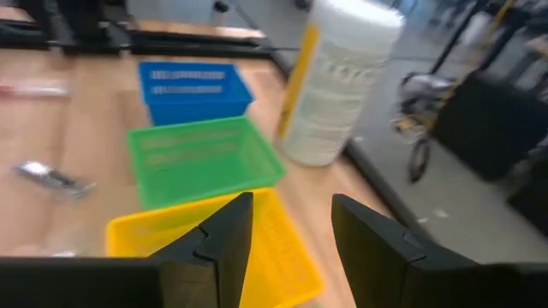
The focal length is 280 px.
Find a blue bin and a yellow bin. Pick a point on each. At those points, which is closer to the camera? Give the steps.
Blue bin: at (194, 91), depth ≈ 47.3 cm
Yellow bin: at (282, 283), depth ≈ 26.1 cm
Depths: 26.1 < 47.3
Closer to the camera: yellow bin
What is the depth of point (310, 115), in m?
0.361
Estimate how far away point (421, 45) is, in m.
4.301
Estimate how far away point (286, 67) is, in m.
0.612
